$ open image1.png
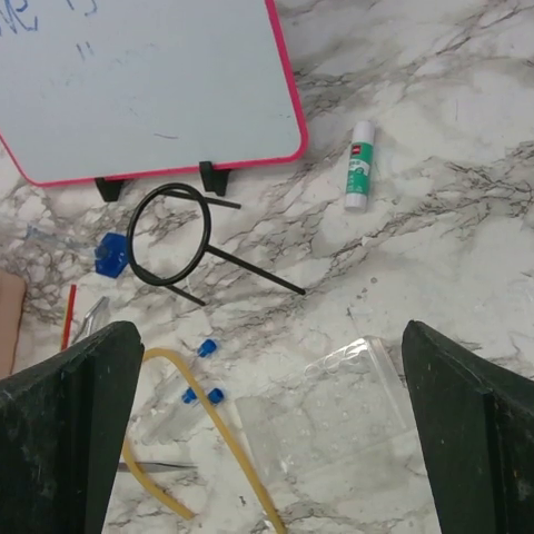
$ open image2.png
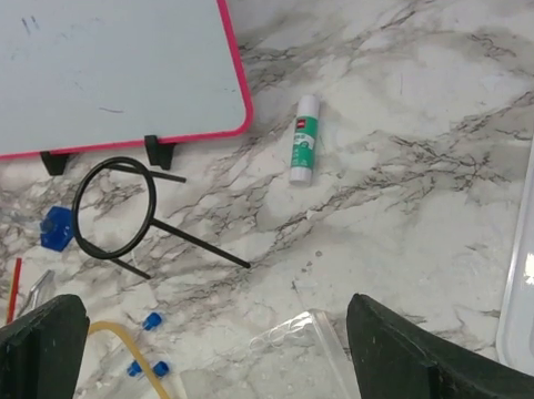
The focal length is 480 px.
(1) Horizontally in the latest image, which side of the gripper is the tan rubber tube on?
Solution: Left.
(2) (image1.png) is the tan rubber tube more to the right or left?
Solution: Left.
